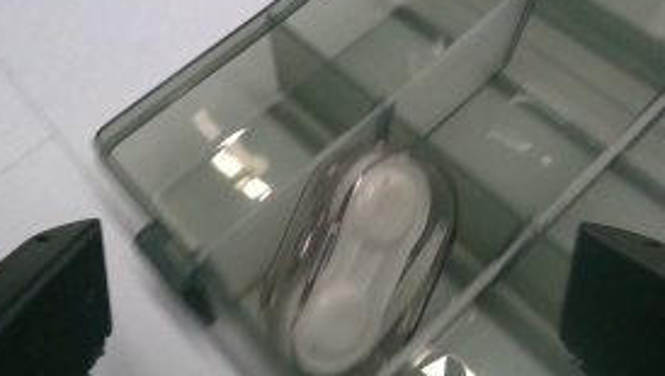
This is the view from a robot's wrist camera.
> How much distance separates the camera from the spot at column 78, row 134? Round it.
0.19 meters
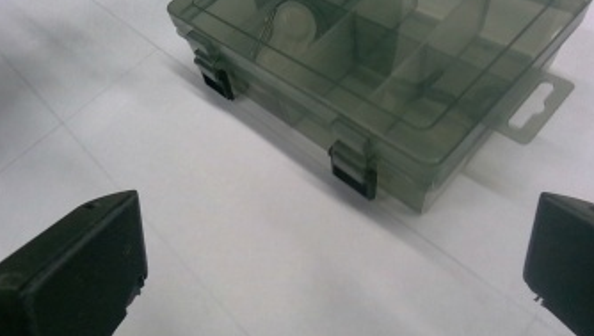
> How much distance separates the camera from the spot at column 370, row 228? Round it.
0.20 meters
